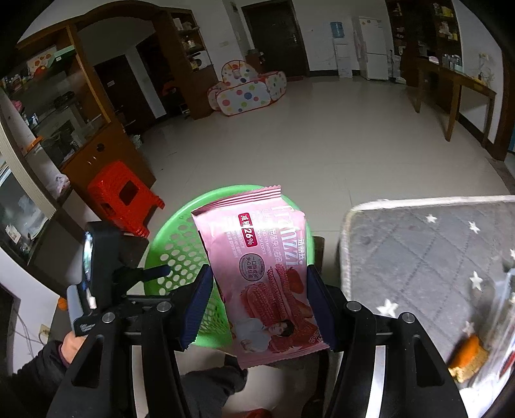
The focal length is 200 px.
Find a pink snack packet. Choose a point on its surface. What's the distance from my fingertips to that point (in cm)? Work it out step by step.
Where the fingertips would meet: at (259, 273), depth ≈ 12.9 cm
Pink snack packet: at (266, 279), depth ≈ 11.9 cm
Ahead = object depth − fingertip depth = 11.9 − 12.9 = -1.0 cm
Right of the fingertips ≈ 0.5 cm
Down from the fingertips ≈ 0.1 cm
Total distance = √(ahead² + right² + down²) = √((-1.0)² + 0.5² + 0.1²) = 1.1 cm
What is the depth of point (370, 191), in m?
1.10
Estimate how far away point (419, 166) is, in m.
1.12
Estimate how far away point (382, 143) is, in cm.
138.3
